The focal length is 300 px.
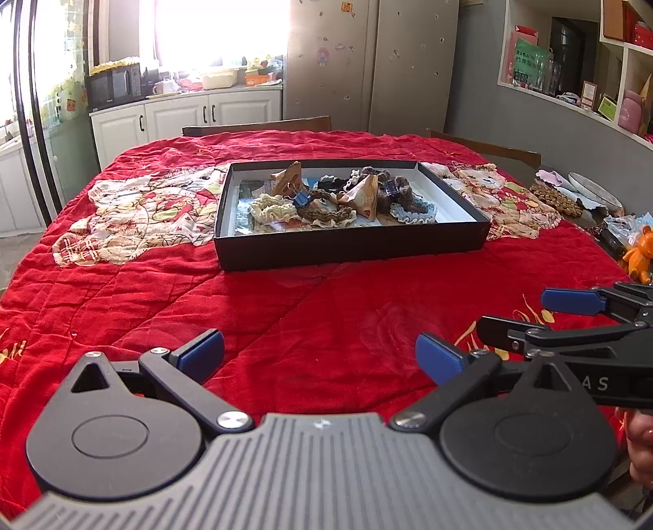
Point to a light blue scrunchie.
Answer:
(411, 217)

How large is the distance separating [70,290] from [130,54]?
93.48 inches

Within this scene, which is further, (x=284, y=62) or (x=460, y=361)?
(x=284, y=62)

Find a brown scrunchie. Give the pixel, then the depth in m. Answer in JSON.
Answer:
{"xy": [322, 216], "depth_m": 0.361}

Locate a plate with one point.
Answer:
[591, 193]

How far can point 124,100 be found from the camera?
4.925 ft

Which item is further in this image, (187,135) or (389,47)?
(389,47)

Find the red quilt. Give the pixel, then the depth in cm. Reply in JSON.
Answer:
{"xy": [122, 285], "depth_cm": 27.2}

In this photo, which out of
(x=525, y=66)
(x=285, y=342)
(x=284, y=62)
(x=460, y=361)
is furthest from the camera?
(x=284, y=62)

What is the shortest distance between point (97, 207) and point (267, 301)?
1.212ft

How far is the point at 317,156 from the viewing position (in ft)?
1.942

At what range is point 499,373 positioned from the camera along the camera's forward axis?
81mm

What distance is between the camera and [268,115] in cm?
175.3

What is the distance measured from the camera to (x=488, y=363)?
8.3cm

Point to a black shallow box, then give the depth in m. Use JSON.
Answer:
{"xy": [350, 246], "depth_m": 0.314}

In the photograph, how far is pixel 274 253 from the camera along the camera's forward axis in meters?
0.300

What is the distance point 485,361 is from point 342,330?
0.561 ft

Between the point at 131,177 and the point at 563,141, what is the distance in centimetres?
138.7

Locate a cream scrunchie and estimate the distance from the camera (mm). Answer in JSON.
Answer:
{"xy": [272, 208], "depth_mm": 349}

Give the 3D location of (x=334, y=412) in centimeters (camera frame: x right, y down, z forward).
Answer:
(0.7, 10.5, 18.9)

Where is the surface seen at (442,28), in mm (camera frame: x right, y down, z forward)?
(654, -1266, 1212)

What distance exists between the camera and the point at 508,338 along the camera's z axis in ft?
0.492

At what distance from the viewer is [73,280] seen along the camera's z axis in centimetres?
26.5
